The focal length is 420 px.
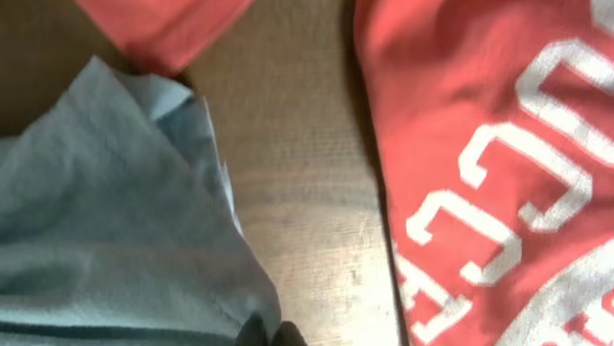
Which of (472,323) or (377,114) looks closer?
(377,114)

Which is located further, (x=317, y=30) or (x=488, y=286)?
(x=488, y=286)

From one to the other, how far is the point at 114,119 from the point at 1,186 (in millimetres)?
47

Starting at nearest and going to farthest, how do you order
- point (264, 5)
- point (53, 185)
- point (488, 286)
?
1. point (53, 185)
2. point (264, 5)
3. point (488, 286)

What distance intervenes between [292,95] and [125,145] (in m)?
0.069

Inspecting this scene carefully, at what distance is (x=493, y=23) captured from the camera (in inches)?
6.28

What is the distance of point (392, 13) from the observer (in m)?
0.160

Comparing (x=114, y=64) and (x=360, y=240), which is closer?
(x=114, y=64)

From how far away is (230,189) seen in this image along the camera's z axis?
177mm

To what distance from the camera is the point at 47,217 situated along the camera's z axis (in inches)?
5.47

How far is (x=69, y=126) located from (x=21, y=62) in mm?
33

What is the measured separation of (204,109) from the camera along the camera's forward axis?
16.5 cm

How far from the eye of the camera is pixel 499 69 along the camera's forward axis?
162mm

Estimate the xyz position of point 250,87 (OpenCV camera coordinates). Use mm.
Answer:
(-24, -34, 169)

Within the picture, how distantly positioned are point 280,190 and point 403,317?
0.323 ft

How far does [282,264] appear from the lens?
0.195m

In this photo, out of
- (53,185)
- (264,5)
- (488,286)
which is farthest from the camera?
(488,286)

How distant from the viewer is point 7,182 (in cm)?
13.8

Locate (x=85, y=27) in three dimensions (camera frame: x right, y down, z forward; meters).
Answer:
(-0.083, -0.054, 0.149)

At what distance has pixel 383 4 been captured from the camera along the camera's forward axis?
0.519 ft

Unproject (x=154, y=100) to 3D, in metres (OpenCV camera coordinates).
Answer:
(-0.057, -0.027, 0.151)

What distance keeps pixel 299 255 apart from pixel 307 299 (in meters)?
0.025
